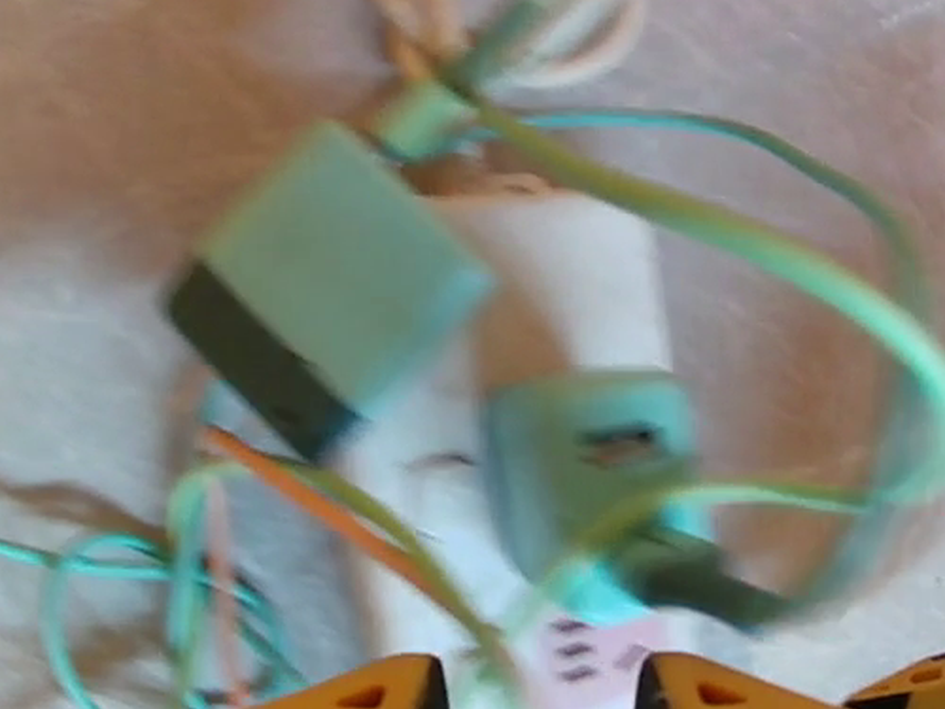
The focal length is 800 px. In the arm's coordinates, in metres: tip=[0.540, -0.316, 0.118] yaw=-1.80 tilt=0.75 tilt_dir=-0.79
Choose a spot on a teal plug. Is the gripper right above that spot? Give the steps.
Teal plug: pixel (581, 441)
Spot straight below the gripper: (380, 554)
Gap right in the picture ≈ 0.032 m
Gap up in the picture ≈ 0.025 m
Picture right, in the arm's axes = (cos(yaw), sin(yaw)) = (cos(-1.80), sin(-1.80)) = (-0.227, -0.974)
Picture up, in the arm's axes = (-sin(yaw), cos(yaw)) = (0.974, -0.227)
Move = gap right × picture right + gap up × picture up = 0.032 × (-0.227, -0.974) + 0.025 × (0.974, -0.227) = (0.017, -0.037) m
New position = tip + move = (0.540, -0.316) + (0.017, -0.037) = (0.557, -0.353) m
Distance to move = √(0.017² + (-0.037)²) = 0.041 m
Lined up (within 0.02 m)? 0.041 ≥ 0.02, so no
